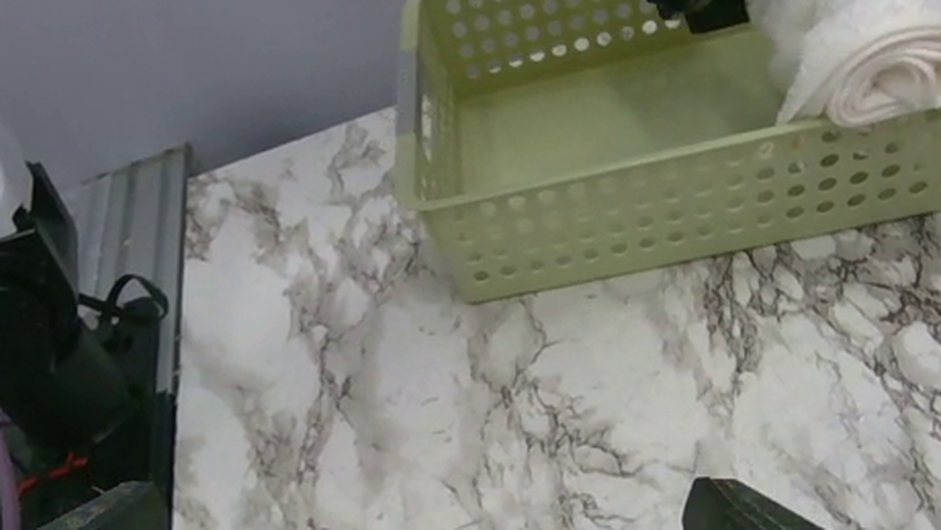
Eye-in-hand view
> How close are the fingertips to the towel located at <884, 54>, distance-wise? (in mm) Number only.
323
